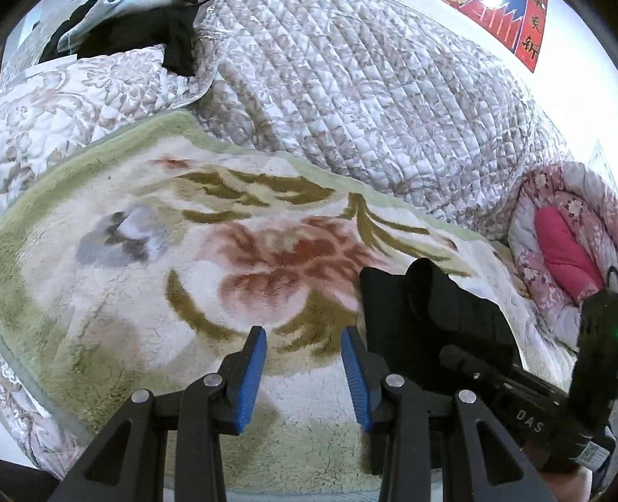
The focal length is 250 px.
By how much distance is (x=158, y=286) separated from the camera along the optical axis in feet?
0.532

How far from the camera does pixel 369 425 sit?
0.060 meters

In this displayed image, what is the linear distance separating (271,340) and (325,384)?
53 millimetres

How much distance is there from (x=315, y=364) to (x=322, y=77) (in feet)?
1.644

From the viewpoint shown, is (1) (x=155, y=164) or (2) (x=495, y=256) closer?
(1) (x=155, y=164)

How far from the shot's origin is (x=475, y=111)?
0.404 m

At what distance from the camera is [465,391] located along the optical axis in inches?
2.48

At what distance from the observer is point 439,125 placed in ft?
1.466

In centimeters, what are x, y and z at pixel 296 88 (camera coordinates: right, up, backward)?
(-2.3, 32.7, -42.1)

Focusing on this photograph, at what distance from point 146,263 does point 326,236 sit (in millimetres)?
200

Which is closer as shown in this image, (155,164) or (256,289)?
(256,289)

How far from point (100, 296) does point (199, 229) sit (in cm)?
11.7

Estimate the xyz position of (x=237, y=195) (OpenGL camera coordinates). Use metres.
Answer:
(-0.087, 0.068, -0.292)

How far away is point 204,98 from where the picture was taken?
0.409 m

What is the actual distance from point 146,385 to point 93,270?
0.097 meters

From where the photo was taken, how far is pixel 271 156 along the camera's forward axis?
0.390 metres

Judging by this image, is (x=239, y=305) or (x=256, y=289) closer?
(x=239, y=305)

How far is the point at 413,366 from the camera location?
0.555 ft

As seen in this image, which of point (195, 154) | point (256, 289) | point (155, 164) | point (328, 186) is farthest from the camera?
point (328, 186)

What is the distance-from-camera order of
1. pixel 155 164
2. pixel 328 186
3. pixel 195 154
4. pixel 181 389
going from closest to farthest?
pixel 181 389, pixel 155 164, pixel 195 154, pixel 328 186

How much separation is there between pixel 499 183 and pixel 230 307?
2.245 ft

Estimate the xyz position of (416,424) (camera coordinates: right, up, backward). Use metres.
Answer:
(0.031, -0.047, -0.052)

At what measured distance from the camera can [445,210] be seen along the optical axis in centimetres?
54.0
